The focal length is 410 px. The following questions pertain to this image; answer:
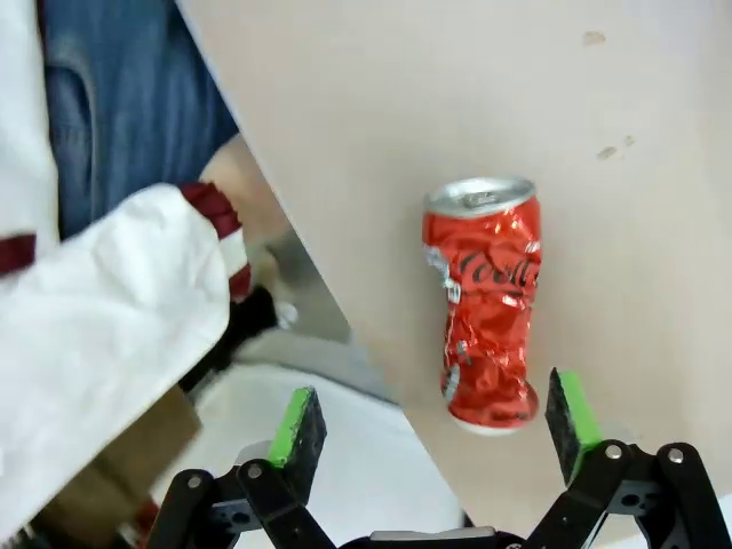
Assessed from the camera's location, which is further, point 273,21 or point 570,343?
point 570,343

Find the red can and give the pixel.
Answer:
[486, 309]

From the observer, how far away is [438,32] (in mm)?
176

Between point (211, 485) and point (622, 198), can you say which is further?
point (622, 198)

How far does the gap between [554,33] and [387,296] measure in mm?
169

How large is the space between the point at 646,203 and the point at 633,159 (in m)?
0.02

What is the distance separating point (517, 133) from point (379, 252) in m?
0.10

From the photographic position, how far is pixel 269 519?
0.253ft

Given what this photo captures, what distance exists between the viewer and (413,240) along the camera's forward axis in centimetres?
22.0

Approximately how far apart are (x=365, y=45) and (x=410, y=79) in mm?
29

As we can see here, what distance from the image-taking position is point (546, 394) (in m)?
0.23

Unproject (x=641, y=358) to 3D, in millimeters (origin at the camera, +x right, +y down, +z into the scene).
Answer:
(166, 47, 209)

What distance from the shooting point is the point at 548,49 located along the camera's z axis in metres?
0.17

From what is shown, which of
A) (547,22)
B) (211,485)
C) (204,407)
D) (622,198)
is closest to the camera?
(211,485)

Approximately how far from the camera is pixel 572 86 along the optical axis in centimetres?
16.9

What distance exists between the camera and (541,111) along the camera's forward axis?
178 millimetres

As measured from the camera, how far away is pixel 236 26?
0.20 meters

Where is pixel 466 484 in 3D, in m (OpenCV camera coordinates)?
(0.074, 0.152, 0.279)
